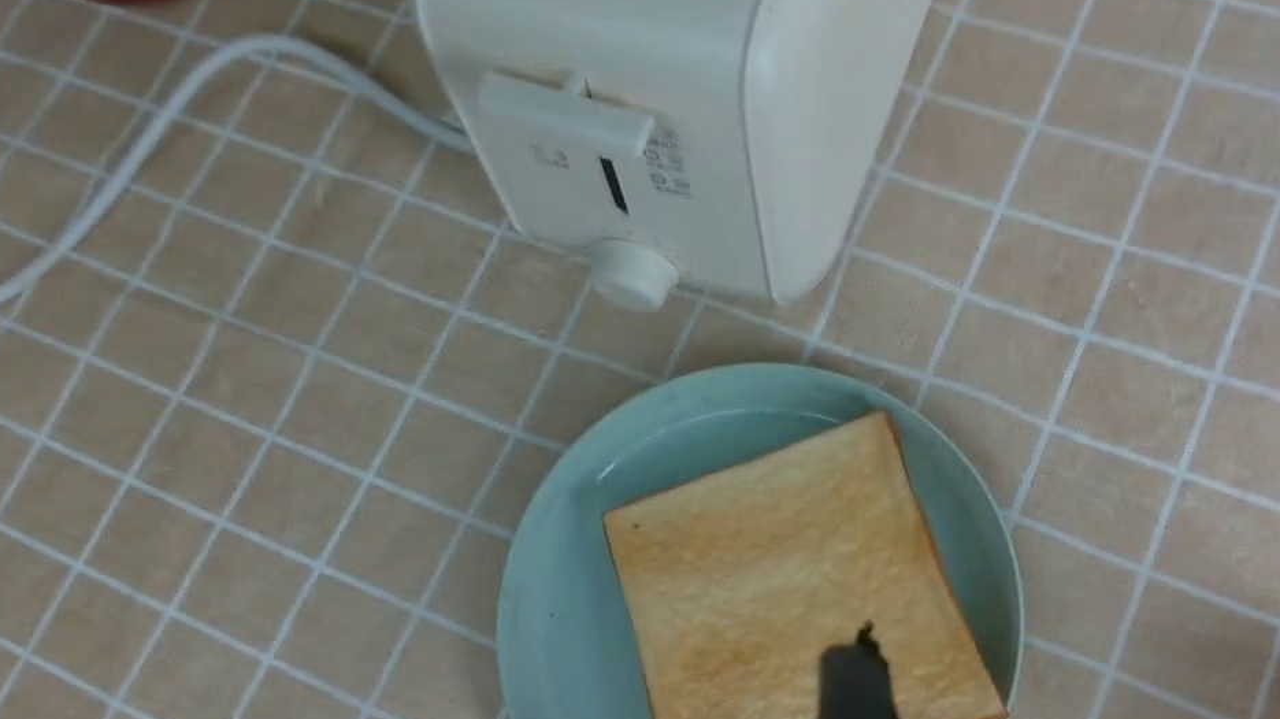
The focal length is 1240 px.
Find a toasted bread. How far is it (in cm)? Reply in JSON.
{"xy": [774, 556], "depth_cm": 42.4}
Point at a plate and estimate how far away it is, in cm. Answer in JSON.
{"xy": [719, 415], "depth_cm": 47.0}
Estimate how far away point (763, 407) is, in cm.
46.6
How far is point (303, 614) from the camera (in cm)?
48.1
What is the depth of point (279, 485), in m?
0.501
